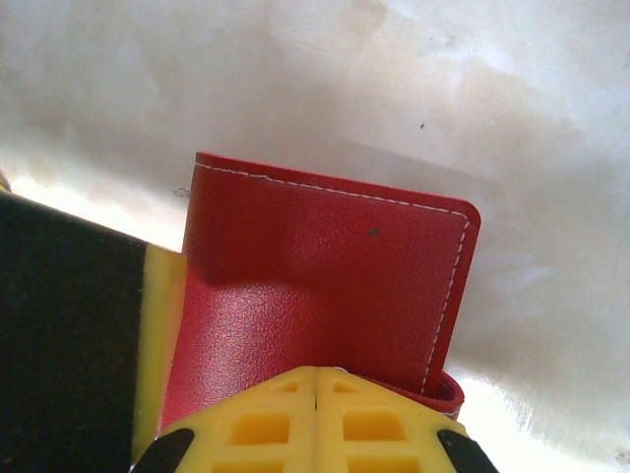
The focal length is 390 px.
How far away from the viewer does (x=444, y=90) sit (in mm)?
98

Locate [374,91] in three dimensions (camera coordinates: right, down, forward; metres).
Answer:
(0.016, -0.040, 0.102)

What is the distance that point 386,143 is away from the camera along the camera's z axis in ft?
0.340

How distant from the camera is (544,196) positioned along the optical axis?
0.318ft

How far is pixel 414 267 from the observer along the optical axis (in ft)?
0.297

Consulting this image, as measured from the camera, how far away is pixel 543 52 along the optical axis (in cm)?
9.2

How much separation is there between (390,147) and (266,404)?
70 millimetres

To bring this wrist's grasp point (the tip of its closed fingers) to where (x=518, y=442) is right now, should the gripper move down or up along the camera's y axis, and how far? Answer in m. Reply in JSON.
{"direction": "down", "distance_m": 0.022}

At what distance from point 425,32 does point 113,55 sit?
0.302ft

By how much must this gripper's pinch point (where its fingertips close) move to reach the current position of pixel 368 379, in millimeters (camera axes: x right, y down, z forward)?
(12, -2, 0)

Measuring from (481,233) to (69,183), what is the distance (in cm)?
13.0

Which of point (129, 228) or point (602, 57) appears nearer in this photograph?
point (602, 57)

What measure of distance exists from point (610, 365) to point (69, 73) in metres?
0.178

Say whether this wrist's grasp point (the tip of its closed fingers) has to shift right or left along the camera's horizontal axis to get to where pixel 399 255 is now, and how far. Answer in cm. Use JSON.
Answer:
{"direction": "right", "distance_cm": 1.9}

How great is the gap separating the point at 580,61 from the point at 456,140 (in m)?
0.032

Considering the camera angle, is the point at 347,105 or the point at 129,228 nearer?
the point at 347,105

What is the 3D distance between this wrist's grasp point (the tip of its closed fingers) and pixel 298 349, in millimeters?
10

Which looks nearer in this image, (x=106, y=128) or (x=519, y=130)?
(x=519, y=130)

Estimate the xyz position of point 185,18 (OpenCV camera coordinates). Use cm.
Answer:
(-3.7, -6.4, 11.1)

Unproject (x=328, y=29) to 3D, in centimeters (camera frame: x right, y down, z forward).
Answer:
(0.3, -5.6, 10.2)

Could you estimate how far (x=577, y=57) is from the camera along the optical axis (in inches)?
3.57

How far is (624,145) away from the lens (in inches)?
3.60

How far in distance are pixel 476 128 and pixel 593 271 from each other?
1.84 inches

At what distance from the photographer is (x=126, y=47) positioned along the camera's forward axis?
116mm

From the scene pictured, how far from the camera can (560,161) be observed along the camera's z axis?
0.095m
